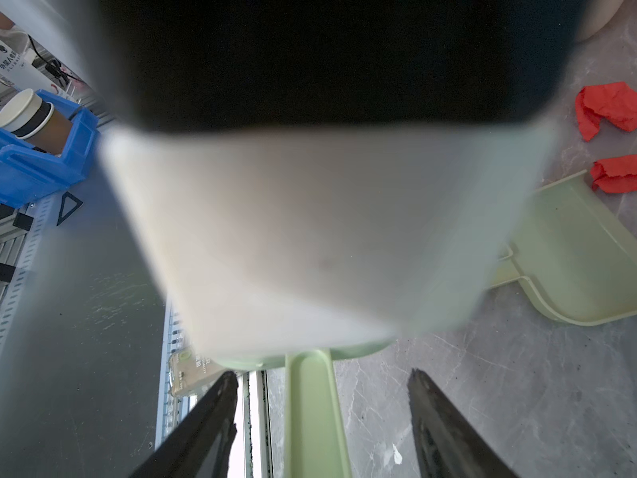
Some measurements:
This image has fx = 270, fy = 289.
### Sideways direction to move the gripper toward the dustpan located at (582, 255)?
right

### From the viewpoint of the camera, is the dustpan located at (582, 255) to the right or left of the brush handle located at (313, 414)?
right

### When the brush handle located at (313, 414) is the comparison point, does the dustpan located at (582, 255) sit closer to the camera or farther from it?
farther

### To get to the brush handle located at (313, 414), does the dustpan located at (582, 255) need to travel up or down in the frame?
down

